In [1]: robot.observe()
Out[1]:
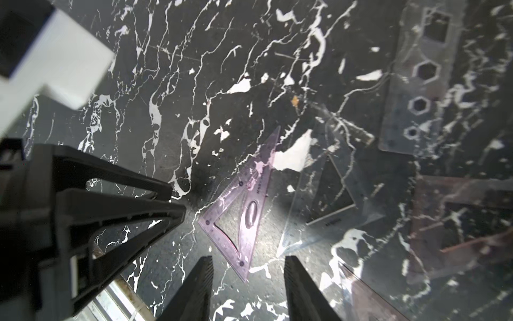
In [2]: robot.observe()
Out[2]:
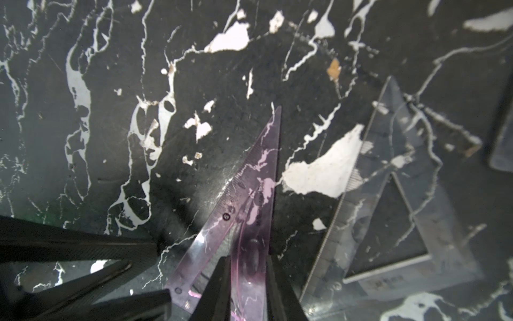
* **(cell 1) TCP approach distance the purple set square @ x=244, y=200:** 6.9 centimetres
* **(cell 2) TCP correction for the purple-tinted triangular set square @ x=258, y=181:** right by 0.4 centimetres, then up by 3.8 centimetres
